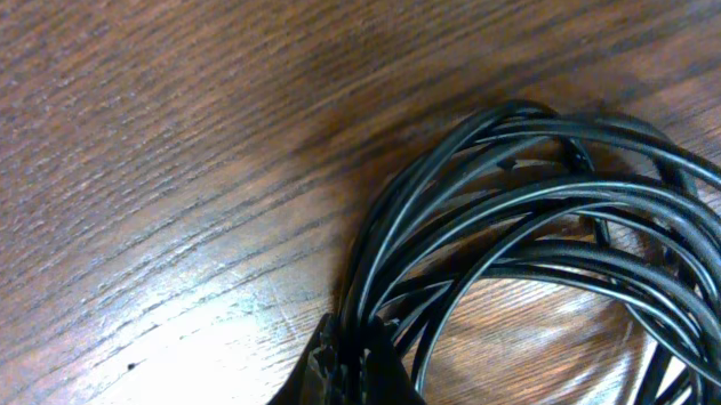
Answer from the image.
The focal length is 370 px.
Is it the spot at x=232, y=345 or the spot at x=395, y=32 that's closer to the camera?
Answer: the spot at x=395, y=32
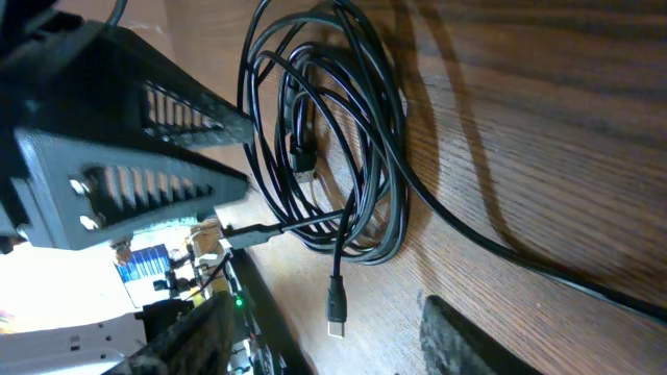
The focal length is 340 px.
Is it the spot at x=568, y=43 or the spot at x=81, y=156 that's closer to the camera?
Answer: the spot at x=568, y=43
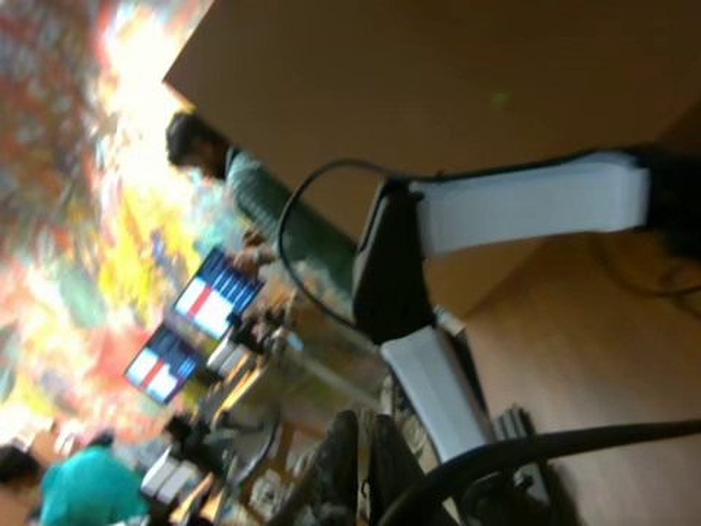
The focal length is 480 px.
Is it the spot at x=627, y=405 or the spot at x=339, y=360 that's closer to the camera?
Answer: the spot at x=627, y=405
